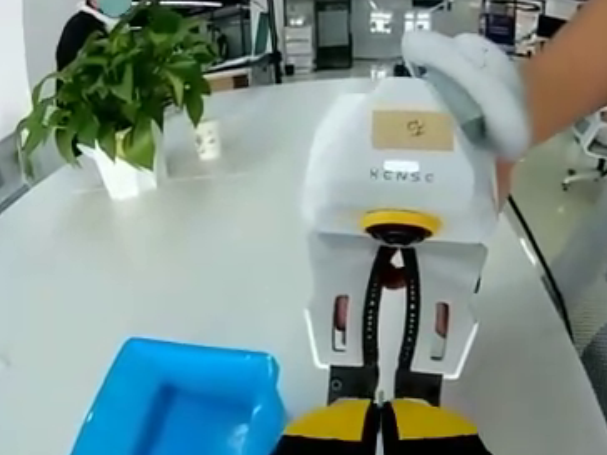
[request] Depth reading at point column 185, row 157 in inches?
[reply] Around 29.9 inches.
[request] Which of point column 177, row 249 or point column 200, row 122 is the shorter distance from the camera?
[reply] Point column 177, row 249.
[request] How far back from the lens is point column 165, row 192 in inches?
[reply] Around 23.6 inches.
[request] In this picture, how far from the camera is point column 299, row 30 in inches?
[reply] Around 212.7 inches.
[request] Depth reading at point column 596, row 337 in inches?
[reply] Around 8.8 inches.
